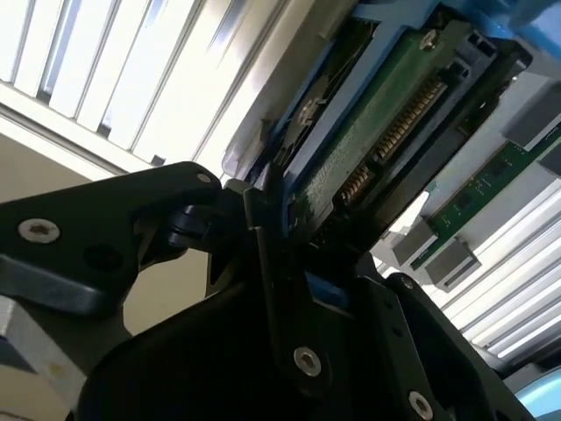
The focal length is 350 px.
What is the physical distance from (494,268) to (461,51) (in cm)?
26.7

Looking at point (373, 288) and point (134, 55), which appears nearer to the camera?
point (373, 288)

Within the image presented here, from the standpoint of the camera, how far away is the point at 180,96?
0.759ft

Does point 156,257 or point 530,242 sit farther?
point 530,242

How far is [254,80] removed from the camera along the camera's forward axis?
22.3 centimetres

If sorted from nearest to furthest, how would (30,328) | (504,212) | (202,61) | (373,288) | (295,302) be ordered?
(30,328), (295,302), (373,288), (202,61), (504,212)

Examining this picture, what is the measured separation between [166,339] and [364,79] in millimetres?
93

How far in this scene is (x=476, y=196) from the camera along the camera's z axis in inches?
9.39

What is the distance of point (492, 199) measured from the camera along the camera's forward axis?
0.761ft

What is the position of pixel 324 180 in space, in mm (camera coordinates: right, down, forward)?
(15, -10, 117)

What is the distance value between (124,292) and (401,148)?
3.09 inches

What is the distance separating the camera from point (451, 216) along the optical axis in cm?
24.9

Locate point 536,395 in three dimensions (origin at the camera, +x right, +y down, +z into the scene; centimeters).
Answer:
(23.8, 17.2, 31.8)

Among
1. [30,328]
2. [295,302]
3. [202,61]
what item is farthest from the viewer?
[202,61]

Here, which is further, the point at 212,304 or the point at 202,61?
the point at 202,61

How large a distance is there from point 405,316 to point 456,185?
0.171 metres

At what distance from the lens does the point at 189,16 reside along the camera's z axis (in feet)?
0.675

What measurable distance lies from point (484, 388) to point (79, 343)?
0.087 meters

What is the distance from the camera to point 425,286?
0.998ft

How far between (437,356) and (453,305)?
25.8cm

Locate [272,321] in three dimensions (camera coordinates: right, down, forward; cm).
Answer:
(-0.1, 2.4, 7.3)

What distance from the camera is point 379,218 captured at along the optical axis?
0.107 m

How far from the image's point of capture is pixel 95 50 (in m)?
0.219
